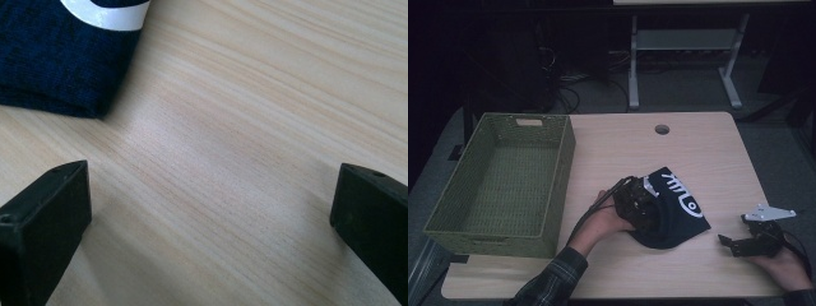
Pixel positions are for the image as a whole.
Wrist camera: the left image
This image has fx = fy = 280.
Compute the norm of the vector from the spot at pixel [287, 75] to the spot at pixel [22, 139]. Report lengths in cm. Looks like 12.4 cm.
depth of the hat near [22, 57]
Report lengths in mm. Close to 107 mm.
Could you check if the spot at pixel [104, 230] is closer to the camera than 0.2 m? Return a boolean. true
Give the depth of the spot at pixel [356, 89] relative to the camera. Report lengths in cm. Estimated at 13.4 cm.
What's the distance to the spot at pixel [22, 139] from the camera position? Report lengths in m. 0.114 m or so.
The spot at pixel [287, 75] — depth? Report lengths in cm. 13.6 cm from the camera.
